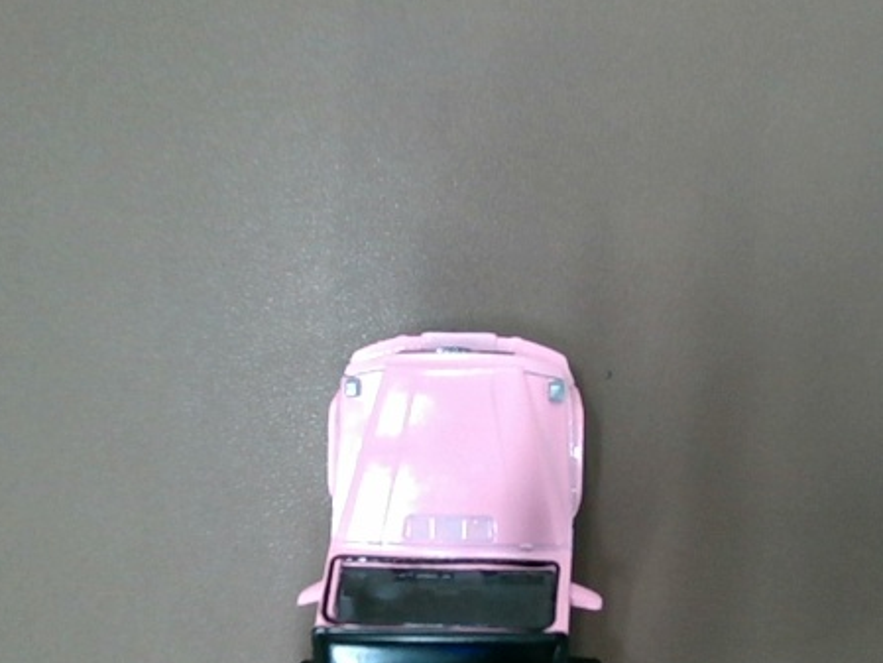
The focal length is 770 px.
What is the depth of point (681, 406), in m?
0.172
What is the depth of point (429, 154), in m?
0.171
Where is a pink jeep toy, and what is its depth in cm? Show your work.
Position in the image: (453, 425)
Edges: (449, 627), (456, 332)
Apparent size = sqrt((456 - 449)^2 + (627 - 332)^2) = 295 px
Real size ≈ 5.7 cm
Distance = focal length * real size / apparent size = 770 * 5.7 / 295 = 14.9 cm
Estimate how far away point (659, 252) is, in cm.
17.1
